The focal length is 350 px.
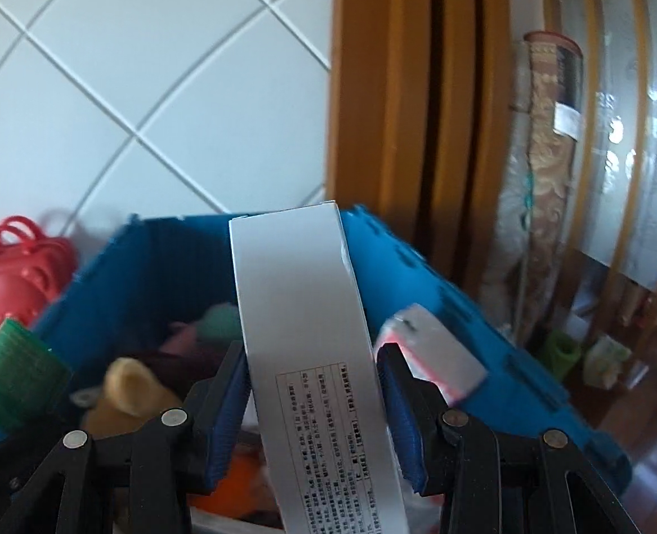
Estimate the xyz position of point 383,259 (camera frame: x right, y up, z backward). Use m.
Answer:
(0.073, 0.009, -0.459)

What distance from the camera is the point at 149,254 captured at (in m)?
0.52

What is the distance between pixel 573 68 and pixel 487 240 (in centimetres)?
64.0

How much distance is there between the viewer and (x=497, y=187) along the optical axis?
84.8 cm

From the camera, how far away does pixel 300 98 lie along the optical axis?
28.23 inches

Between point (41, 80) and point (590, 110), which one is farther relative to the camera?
point (590, 110)

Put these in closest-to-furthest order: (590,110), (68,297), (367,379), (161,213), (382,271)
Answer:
(367,379) < (68,297) < (382,271) < (161,213) < (590,110)

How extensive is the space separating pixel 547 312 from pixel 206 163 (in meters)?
1.25

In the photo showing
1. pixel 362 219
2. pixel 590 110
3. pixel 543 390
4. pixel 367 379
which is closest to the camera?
pixel 367 379

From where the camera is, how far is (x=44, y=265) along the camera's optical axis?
507 mm

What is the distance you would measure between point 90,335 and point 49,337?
76mm

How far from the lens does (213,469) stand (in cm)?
6.6

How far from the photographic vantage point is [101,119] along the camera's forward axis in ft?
1.88

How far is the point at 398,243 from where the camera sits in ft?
1.39

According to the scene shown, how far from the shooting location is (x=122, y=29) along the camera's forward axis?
50.7 cm

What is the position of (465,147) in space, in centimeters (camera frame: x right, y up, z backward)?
(33.2, 28.5, -75.4)

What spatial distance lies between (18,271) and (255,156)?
576 millimetres

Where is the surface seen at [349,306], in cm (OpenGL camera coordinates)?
(0.7, -1.3, -11.3)

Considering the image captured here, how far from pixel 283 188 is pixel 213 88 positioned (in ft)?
0.93

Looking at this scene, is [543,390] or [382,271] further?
[382,271]

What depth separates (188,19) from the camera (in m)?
0.56

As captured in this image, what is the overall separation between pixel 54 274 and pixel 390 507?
0.71 m

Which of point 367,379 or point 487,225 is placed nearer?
point 367,379
